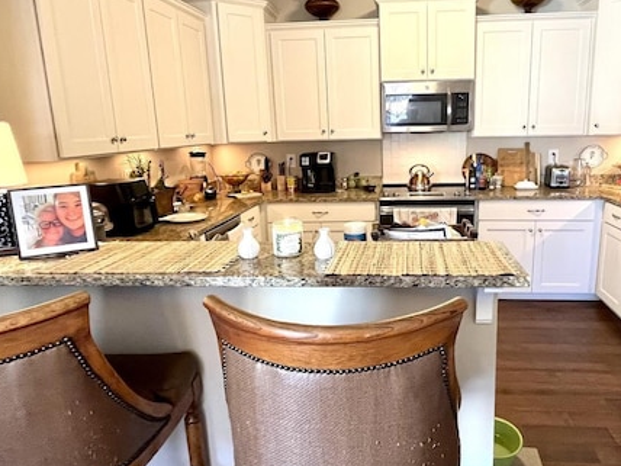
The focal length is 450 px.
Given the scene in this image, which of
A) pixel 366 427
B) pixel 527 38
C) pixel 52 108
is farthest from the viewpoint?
pixel 527 38

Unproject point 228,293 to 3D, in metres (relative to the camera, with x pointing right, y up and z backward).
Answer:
(-0.24, -0.18, -1.40)

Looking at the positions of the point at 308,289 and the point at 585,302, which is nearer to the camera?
the point at 308,289

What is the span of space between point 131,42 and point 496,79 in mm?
2709

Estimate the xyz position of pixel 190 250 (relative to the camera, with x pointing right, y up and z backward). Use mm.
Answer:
(-351, -51, -1417)

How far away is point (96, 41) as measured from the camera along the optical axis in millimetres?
2347

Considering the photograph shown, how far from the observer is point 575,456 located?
1.89 metres

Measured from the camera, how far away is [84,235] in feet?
4.77

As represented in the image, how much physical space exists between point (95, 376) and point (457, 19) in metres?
3.55

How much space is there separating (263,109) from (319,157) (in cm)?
61

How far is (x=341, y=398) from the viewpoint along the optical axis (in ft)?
2.59

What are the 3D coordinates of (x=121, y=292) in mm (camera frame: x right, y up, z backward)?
(-571, -181, -1476)

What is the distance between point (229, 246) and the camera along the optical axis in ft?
4.71

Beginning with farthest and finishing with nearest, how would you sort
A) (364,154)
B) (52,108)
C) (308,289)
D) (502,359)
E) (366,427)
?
(364,154)
(502,359)
(52,108)
(308,289)
(366,427)

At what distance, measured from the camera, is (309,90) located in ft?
12.7

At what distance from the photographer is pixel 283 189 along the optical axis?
4203mm

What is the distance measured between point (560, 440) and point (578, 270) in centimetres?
188

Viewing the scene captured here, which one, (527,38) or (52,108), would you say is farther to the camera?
(527,38)

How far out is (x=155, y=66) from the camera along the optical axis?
289 centimetres

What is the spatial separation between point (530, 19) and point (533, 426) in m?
3.05

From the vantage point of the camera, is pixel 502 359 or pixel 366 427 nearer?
pixel 366 427

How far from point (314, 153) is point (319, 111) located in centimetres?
38

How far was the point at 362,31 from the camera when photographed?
12.1 ft
